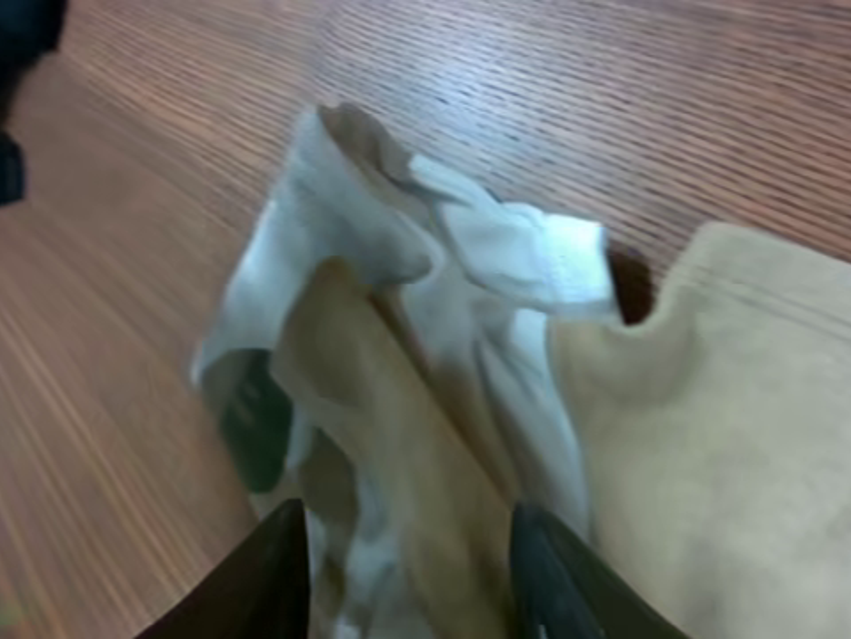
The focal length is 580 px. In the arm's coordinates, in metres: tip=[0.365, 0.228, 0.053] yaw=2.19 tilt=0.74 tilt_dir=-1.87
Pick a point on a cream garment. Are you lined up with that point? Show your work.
Cream garment: pixel (786, 409)
Spot straight below the gripper: (522, 489)
Error right in the picture ≈ 0.055 m
Error up in the picture ≈ 0.020 m
Picture right, in the arm's axes = (cos(yaw), sin(yaw)) = (cos(2.19), sin(2.19)) = (-0.580, 0.814)
Picture up, in the arm's axes = (-sin(yaw), cos(yaw)) = (-0.814, -0.580)
Move = error right * picture right + error up * picture up = 0.055 * (-0.580, 0.814) + 0.020 * (-0.814, -0.580) = (-0.048, 0.033) m
New position = tip + move = (0.365, 0.228) + (-0.048, 0.033) = (0.317, 0.261) m
Distance to move = sqrt((-0.048)^2 + 0.033^2) = 0.058 m
Lined up (within 0.02 m)? 0.058 >= 0.02, so no
